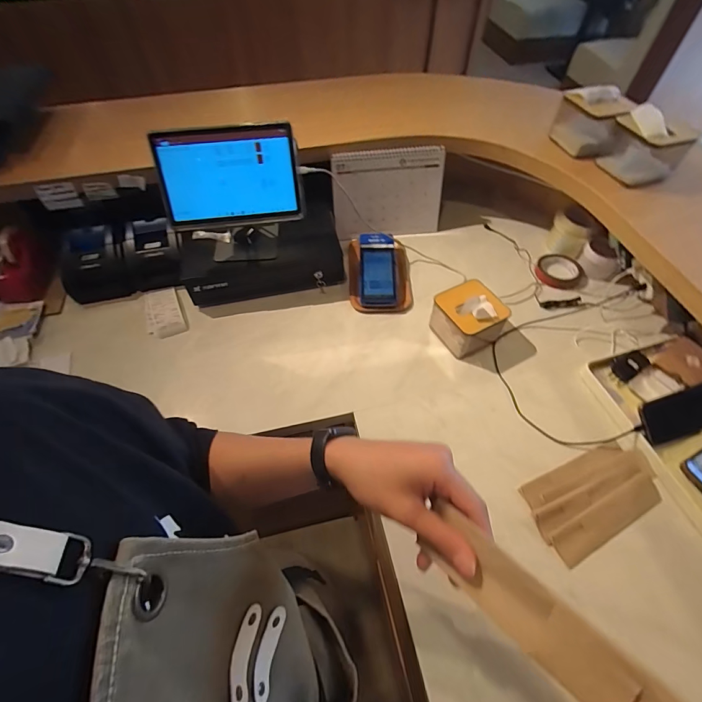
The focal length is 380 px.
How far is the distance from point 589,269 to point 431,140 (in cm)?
46.5

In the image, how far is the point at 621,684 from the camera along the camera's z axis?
21.7cm

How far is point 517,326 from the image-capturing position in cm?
79.4

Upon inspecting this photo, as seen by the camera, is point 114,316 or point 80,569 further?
point 114,316

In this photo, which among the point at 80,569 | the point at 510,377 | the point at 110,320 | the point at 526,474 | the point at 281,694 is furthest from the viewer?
the point at 110,320

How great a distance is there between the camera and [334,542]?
4.492 ft

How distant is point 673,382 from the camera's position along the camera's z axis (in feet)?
2.183

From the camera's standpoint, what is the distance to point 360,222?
95.1 centimetres

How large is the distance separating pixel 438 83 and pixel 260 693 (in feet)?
4.119

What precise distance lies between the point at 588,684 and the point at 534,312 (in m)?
0.704

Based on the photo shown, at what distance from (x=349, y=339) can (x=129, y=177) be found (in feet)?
1.859

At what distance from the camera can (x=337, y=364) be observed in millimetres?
744

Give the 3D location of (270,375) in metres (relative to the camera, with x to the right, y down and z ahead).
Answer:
(-0.155, 0.047, 0.727)

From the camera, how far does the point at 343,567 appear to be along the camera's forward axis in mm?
1306

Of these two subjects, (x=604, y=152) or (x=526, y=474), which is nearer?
(x=526, y=474)

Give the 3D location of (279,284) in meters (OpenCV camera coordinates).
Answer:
(-0.158, -0.146, 0.829)

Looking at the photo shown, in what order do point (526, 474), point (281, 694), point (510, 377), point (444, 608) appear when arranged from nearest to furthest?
1. point (281, 694)
2. point (444, 608)
3. point (526, 474)
4. point (510, 377)

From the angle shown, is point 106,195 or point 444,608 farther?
point 106,195

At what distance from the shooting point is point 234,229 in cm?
80.4

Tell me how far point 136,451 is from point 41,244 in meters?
0.820

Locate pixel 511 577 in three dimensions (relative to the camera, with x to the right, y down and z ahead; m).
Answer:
(0.114, 0.161, 0.266)

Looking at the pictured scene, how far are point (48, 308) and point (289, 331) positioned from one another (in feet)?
1.742

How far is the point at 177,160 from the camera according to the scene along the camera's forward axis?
662mm
